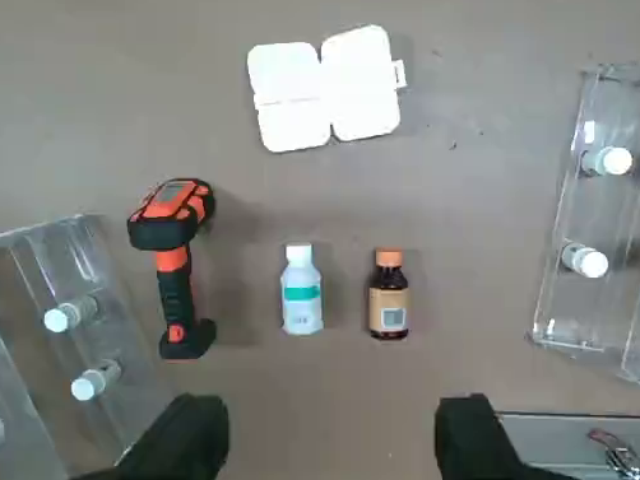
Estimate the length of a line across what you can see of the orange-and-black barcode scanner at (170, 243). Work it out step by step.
Physical size ≈ 19.6 cm
Edge pixels: (170, 180), (172, 359)
Size in pixels = √((172 - 170)² + (359 - 180)²) = 179 px
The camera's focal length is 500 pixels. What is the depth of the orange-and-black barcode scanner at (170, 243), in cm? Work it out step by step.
Distance = focal length · physical size / size in pixels = 500 · 19.6 / 179 = 54.7 cm
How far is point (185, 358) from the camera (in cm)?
52.2
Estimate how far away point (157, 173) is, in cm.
56.4
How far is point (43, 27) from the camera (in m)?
0.54
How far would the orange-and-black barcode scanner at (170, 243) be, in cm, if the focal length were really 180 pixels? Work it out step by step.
Distance = focal length · physical size / size in pixels = 180 · 19.6 / 179 = 19.7 cm
